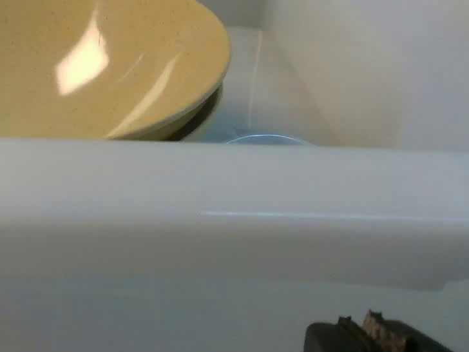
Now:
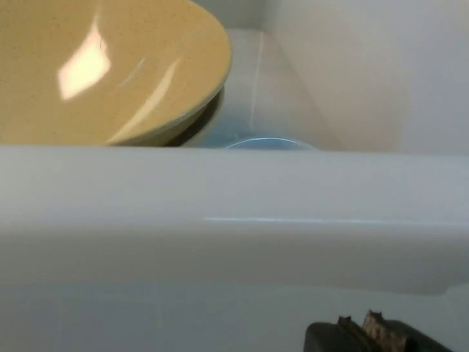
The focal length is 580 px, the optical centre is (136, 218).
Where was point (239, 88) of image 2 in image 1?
[238, 85]
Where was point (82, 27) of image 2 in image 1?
[81, 23]
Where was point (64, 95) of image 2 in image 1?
[62, 90]
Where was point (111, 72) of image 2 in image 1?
[110, 68]
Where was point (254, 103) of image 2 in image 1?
[252, 100]
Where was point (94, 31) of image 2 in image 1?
[92, 27]
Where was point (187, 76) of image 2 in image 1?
[185, 72]
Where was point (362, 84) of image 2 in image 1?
[360, 81]
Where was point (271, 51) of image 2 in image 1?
[269, 48]
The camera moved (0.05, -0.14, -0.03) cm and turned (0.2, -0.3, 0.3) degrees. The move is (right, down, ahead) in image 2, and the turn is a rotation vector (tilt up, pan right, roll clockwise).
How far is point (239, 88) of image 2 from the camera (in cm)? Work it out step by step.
In image 1: (238, 85)
Lens distortion: small
With the camera's turn undone = (238, 85) rotated by (-0.2, 0.3, -0.3) degrees = (240, 86)
Parallax in y = 86 - 88 = -2 px, too small to triangulate
Depth by eye ≈ 50.6 cm
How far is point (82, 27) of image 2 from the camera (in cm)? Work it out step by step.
In image 1: (81, 23)
Lens distortion: small
With the camera's turn undone = (81, 23) rotated by (-0.2, 0.3, -0.3) degrees = (83, 26)
Parallax in x = 83 - 82 = 1 px, too small to triangulate
Depth by eye ≈ 38.6 cm
